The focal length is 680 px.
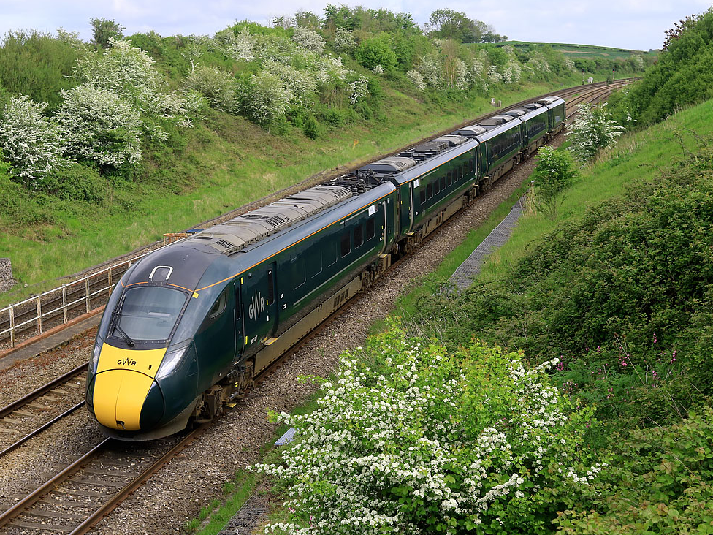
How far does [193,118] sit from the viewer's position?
42.5 metres

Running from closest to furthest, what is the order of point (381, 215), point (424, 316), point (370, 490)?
point (370, 490), point (424, 316), point (381, 215)

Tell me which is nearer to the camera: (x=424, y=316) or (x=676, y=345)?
(x=676, y=345)

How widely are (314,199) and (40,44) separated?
89.3 ft

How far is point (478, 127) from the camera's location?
37090mm

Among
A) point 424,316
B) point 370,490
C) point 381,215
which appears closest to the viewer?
point 370,490

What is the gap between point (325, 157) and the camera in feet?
146

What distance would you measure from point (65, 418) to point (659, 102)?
106 feet

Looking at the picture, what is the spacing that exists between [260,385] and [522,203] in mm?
18230

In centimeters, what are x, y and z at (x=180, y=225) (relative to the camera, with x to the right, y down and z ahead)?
(-783, -187, 3033)

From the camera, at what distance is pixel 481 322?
49.4ft

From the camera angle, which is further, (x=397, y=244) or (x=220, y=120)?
(x=220, y=120)

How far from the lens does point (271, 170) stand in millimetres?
40792

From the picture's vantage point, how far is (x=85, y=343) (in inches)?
711

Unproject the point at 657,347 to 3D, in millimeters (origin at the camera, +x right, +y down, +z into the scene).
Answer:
(4890, 1299, 11057)

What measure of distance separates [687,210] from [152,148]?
30.1m

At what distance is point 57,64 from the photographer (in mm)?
36322

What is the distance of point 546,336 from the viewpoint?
1275cm

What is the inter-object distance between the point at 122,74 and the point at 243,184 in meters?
8.83

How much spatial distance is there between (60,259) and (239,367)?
14409mm

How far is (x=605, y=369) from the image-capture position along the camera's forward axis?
11.1 meters

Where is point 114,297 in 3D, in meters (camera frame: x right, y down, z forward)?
(-4.58, 0.57, 12.84)

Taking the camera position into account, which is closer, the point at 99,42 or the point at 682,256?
the point at 682,256
